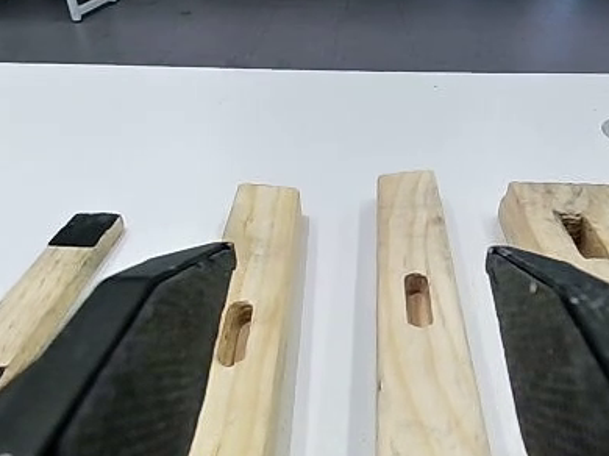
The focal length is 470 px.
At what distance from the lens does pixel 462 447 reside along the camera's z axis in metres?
0.14

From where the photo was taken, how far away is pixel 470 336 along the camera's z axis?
7.94 inches

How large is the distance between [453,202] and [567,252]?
0.09 m

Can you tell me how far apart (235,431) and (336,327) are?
0.240 ft

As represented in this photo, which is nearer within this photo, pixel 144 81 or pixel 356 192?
pixel 356 192

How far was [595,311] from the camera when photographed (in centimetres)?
6.2

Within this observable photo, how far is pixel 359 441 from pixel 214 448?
53 millimetres

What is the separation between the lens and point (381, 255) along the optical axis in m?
0.22

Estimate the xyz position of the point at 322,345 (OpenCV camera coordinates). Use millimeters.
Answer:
(8, 51, 206)

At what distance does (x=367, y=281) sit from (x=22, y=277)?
0.519 ft

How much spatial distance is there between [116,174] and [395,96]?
0.24 metres

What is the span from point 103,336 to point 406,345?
0.13m

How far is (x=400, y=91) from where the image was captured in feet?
1.41

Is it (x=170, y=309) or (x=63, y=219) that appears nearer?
(x=170, y=309)

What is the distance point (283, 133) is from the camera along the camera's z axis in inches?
14.61

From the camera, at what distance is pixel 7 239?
0.926ft

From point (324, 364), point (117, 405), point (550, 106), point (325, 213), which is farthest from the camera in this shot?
point (550, 106)

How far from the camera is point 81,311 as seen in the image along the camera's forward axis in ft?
0.23

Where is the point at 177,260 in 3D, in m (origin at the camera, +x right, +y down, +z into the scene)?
(-0.022, 0.006, 0.086)

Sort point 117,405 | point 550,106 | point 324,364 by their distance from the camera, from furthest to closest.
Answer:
point 550,106
point 324,364
point 117,405

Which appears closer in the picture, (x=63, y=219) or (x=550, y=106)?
(x=63, y=219)

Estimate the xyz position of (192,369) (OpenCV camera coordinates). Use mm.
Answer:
(-18, 24, 83)

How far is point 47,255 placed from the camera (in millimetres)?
248
